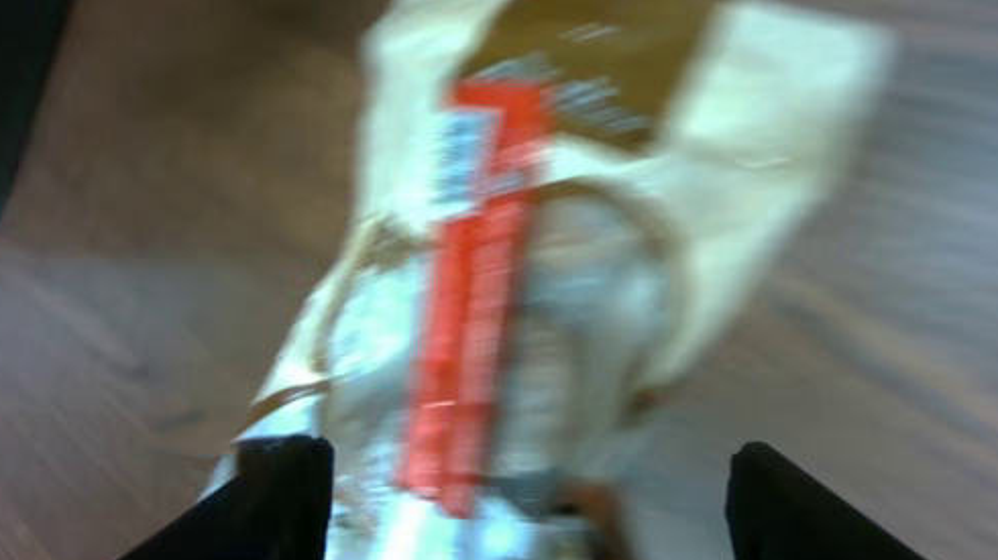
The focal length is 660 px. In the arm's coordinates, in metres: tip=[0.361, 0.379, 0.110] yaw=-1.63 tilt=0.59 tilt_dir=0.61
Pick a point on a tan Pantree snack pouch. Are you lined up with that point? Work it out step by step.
Tan Pantree snack pouch: at (709, 90)
Spot straight below the gripper: (678, 354)
Gap right in the image: about 0.009 m
Gap up in the image: about 0.078 m
Image right, in the arm's axes = (cos(yaw), sin(yaw)) = (cos(-1.63), sin(-1.63)) = (-0.059, -0.998)
Image up, in the arm's axes = (-sin(yaw), cos(yaw)) = (0.998, -0.059)
Move = gap right * image right + gap up * image up = 0.009 * (-0.059, -0.998) + 0.078 * (0.998, -0.059) = (0.077, -0.014) m
Goal = tip + move = (0.361, 0.379) + (0.077, -0.014) = (0.438, 0.365) m
Length of the move = sqrt(0.077^2 + (-0.014)^2) = 0.078 m
Lined up (within 0.02 m)? 0.078 >= 0.02, so no
